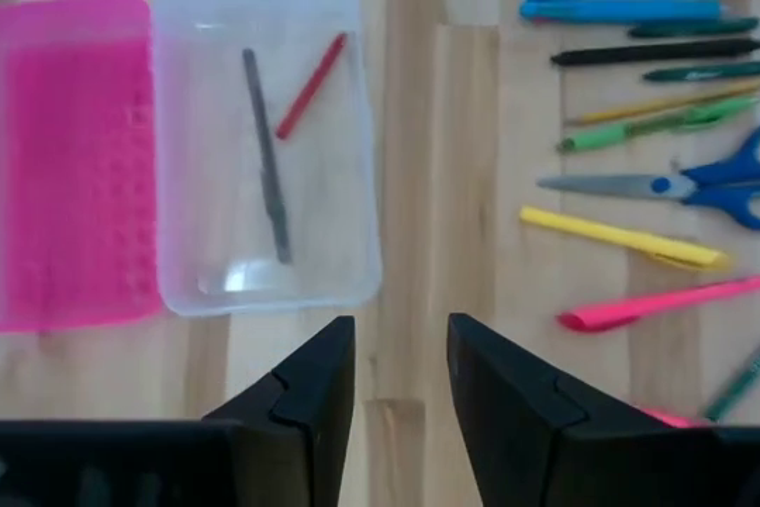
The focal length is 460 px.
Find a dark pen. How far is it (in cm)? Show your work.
Position in the image: (266, 155)
Edges: (247, 48), (285, 263)
Span in pixels = √((285 − 247)² + (263 − 48)²) = 218 px
Physical span ≈ 15.6 cm
Depth = focal length × physical span / span in pixels = 460 × 15.6 / 218 = 32.9 cm
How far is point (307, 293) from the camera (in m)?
0.302
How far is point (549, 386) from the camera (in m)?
0.069
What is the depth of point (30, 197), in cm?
31.2
